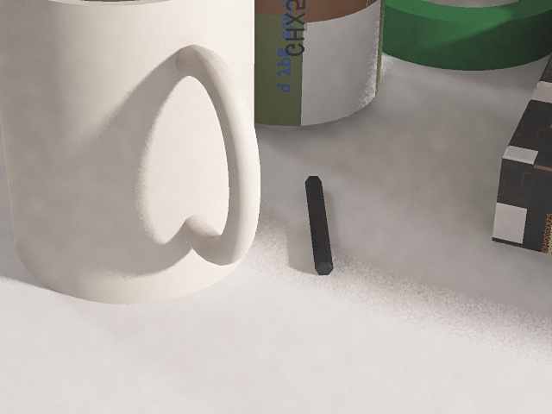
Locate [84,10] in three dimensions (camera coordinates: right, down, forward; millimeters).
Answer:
(-57, -59, 410)

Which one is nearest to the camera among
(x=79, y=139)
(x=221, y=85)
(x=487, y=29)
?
(x=221, y=85)

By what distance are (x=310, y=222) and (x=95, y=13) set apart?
0.14m

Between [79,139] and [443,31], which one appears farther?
[443,31]

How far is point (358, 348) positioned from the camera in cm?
45.5

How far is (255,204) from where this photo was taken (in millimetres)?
422

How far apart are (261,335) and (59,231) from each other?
3.01 inches

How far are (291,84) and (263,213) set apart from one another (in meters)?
0.06

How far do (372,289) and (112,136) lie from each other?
0.362ft

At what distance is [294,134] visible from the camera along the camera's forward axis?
56.7 cm

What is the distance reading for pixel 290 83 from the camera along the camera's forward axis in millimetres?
550

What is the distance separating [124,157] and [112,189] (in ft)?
0.04

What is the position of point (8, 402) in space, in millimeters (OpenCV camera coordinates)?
(-84, 62, 431)

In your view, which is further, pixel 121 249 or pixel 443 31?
pixel 443 31

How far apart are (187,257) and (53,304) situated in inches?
1.94

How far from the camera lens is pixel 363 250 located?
0.50 metres

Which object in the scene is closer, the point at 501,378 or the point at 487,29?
the point at 501,378

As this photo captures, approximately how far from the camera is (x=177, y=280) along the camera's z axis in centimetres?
47.2

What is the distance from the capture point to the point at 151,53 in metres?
0.42

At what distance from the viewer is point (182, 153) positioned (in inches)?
17.51

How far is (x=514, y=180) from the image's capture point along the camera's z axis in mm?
488

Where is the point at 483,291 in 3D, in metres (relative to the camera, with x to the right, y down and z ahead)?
(0.073, 0.030, 0.481)

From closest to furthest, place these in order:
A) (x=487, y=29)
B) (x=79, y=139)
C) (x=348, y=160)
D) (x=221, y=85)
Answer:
(x=221, y=85)
(x=79, y=139)
(x=348, y=160)
(x=487, y=29)
